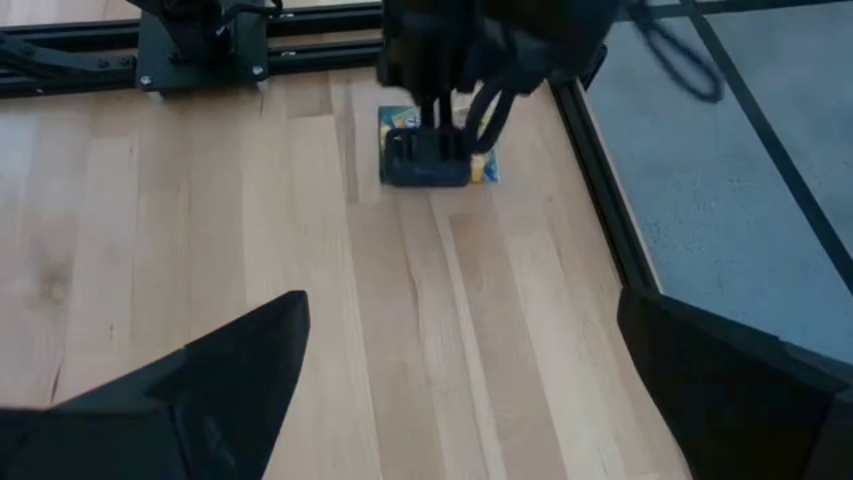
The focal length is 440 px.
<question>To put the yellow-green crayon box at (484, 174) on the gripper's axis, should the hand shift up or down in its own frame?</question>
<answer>down</answer>
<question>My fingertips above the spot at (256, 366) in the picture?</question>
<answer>yes</answer>
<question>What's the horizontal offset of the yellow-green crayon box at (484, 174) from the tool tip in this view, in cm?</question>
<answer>right by 4.7 centimetres</answer>
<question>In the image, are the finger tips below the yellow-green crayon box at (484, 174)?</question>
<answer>yes</answer>
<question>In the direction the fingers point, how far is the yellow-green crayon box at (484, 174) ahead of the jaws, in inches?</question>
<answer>13.1 inches</answer>
